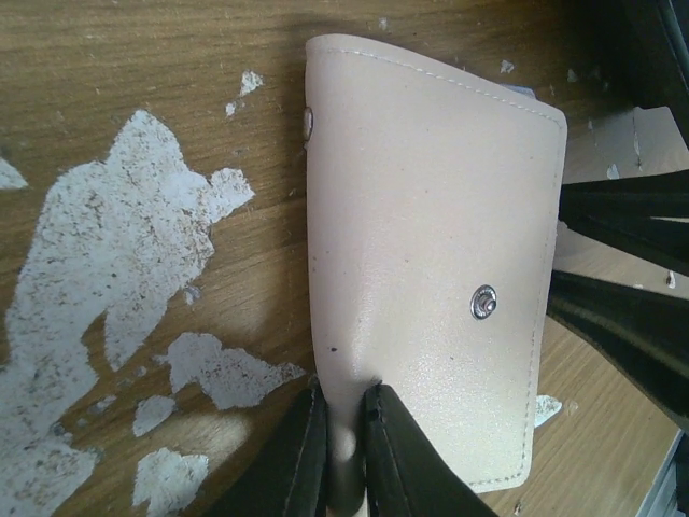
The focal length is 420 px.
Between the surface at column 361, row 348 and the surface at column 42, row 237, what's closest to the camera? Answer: the surface at column 42, row 237
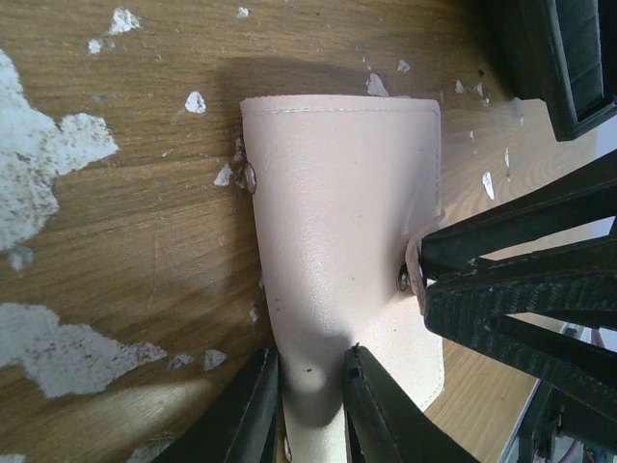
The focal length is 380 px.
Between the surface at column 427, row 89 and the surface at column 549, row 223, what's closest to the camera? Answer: the surface at column 549, row 223
